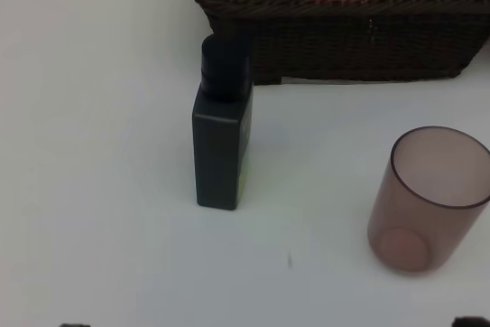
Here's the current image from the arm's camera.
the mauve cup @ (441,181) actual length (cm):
11
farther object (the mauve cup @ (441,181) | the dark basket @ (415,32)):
dark basket
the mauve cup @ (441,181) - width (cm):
7
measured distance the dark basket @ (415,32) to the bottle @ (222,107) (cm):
22
